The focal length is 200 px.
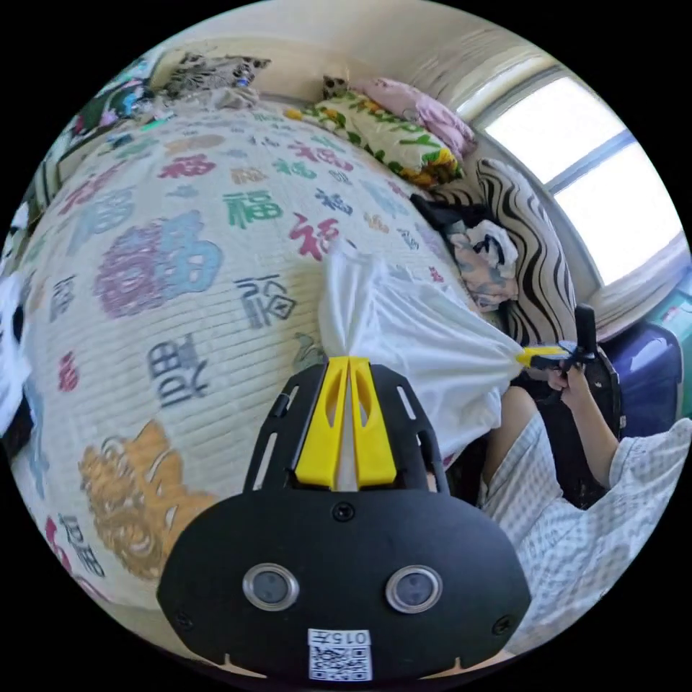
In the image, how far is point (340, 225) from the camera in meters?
0.306

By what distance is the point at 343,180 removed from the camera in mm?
383

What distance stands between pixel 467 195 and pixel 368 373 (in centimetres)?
105.7

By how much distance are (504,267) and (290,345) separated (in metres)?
0.615

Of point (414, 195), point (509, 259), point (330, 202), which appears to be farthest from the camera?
point (414, 195)

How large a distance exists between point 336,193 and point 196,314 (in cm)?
36.6

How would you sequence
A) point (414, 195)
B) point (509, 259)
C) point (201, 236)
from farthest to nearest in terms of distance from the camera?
1. point (414, 195)
2. point (509, 259)
3. point (201, 236)

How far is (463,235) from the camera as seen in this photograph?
529mm

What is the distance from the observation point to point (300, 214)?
0.890 ft

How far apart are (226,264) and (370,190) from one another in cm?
44.5

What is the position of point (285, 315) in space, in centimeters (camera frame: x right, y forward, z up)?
(-7.2, 21.0, 4.1)

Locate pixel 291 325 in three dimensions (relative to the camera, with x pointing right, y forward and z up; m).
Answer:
(-0.064, 0.211, 0.030)

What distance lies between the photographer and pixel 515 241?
47.2cm

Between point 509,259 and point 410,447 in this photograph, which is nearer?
point 410,447

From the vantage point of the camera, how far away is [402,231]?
0.413 metres

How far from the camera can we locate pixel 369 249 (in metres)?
0.320

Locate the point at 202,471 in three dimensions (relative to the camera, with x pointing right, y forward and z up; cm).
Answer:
(-12.9, 12.7, -10.3)

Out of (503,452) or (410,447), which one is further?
(503,452)

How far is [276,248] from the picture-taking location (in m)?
0.232

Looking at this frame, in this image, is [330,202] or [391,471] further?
[330,202]

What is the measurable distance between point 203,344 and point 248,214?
203 mm

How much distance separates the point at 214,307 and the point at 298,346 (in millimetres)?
99

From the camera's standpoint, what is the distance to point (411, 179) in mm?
688
